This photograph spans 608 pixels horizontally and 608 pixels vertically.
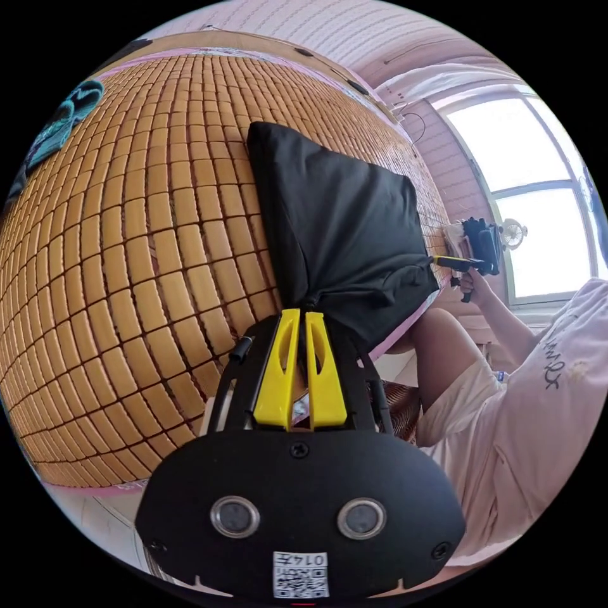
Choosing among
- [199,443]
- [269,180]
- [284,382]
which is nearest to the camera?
[199,443]

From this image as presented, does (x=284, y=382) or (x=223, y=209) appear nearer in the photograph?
(x=284, y=382)

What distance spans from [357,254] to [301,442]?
257mm

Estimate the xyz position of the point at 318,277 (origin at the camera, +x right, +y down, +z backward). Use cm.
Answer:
(1.3, -3.9, -21.4)

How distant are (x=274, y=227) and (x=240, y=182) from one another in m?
0.071

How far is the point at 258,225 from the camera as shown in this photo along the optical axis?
0.584 feet

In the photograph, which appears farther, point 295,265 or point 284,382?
point 295,265

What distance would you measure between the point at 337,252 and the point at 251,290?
0.416 ft

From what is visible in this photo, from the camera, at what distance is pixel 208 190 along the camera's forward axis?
0.145 metres

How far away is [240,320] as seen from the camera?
16.4 centimetres

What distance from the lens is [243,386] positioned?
0.228 ft

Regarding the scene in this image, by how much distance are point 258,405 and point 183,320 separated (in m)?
0.115

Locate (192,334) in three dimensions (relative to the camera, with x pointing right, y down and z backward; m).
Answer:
(-0.101, 0.022, -0.137)

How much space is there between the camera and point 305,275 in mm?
197

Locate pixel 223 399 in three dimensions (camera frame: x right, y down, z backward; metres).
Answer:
(-0.035, 0.038, -0.065)

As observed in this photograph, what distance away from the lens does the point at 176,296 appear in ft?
0.426

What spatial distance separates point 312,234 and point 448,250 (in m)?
0.889

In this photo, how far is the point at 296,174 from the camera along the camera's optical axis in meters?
0.196

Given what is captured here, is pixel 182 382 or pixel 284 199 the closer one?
pixel 182 382

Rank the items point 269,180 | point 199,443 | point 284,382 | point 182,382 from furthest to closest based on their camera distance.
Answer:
point 269,180 > point 182,382 > point 284,382 > point 199,443

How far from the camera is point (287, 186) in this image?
0.610 ft

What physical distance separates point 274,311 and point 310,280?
0.056m

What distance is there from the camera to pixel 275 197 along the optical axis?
0.177 meters
